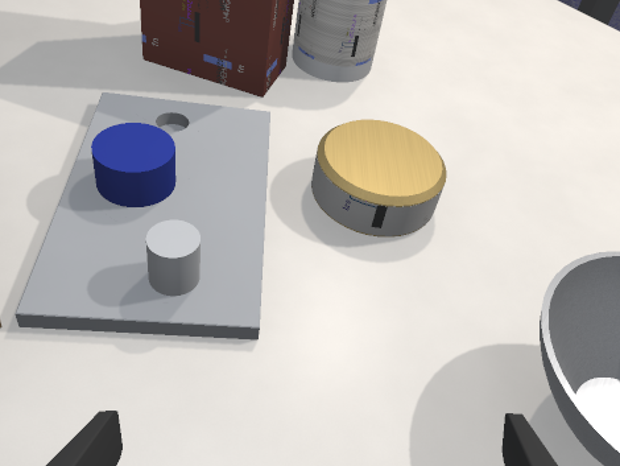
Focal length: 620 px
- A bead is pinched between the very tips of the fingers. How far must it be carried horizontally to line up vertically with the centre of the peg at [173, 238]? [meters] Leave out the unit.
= 0.164
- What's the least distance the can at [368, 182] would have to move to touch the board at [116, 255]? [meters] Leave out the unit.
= 0.029
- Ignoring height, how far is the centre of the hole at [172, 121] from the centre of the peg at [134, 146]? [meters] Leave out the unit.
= 0.064
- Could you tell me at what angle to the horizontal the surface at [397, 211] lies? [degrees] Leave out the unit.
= 88
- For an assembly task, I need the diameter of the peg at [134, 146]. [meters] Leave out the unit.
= 0.045
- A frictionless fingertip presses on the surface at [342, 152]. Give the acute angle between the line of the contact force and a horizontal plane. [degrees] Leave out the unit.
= 90
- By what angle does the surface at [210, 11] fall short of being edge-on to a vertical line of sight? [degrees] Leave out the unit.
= 0
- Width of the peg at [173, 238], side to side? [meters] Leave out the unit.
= 0.026
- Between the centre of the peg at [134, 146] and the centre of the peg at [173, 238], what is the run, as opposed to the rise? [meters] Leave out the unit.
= 0.079
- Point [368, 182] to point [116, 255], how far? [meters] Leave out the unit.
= 0.148
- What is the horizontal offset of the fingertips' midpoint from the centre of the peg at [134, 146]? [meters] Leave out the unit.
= 0.242
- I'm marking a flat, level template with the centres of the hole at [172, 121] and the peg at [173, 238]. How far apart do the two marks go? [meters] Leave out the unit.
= 0.137
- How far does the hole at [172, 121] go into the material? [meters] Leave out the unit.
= 0.010
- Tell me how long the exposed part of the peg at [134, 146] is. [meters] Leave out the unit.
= 0.027
